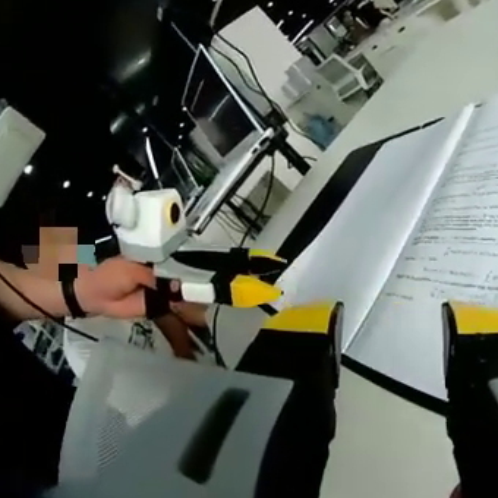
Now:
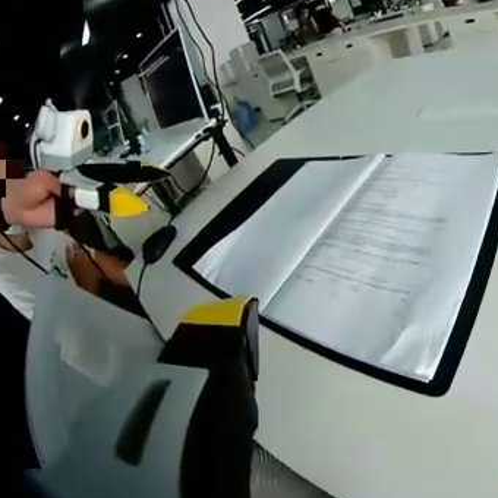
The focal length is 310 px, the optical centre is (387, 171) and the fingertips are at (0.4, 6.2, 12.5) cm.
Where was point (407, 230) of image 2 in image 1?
out of view
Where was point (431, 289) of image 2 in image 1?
out of view
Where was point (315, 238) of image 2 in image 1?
[408, 232]
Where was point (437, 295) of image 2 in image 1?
out of view
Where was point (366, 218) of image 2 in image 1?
[472, 189]
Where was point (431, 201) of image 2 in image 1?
out of view
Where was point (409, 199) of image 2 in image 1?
out of view
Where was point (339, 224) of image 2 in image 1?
[435, 207]
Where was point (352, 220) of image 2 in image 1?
[452, 196]
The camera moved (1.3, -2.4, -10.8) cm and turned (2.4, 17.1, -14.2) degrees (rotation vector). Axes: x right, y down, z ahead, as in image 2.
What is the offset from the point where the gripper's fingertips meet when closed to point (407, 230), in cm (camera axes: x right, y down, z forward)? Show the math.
Match in image 1: out of view, so can't triangulate
Depth ≈ 32.1 cm
Right of the camera = (x - centre x) · depth / focal length = (407 - 387) · 32.1 / 310 = 2.1 cm
Down from the camera = (y - centre y) · depth / focal length = (230 - 171) · 32.1 / 310 = 6.1 cm
Offset = (right, down, depth) - fingertips = (2.1, 6.1, 32.1) - (0.4, 6.2, 12.5) = (1.7, -0.1, 19.6) cm
Between the fingers? no
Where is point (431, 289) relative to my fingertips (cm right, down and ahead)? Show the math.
Match in image 1: out of view, so can't triangulate
Depth ≈ 24.8 cm
Right of the camera ≈ 3.7 cm
Down from the camera ≈ 10.0 cm
Offset = (right, down, depth) - fingertips = (3.7, 10.0, 24.8) - (0.4, 6.2, 12.5) = (3.3, 3.8, 12.3) cm
Between the fingers? no
